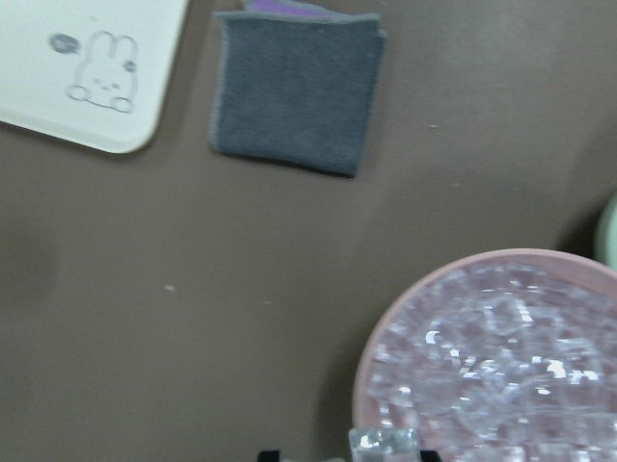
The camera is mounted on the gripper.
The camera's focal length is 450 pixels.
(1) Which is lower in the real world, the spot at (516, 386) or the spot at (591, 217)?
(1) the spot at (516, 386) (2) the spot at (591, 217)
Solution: (2)
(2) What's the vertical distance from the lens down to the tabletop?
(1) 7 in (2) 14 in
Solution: (2)
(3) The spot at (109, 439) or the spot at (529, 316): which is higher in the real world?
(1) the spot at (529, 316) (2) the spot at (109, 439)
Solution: (1)
